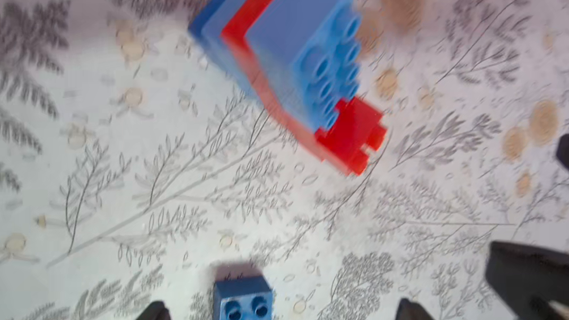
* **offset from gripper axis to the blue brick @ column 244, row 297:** Left by 2.6 cm, down by 9.4 cm.
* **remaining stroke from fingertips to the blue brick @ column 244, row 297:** 7.6 cm.
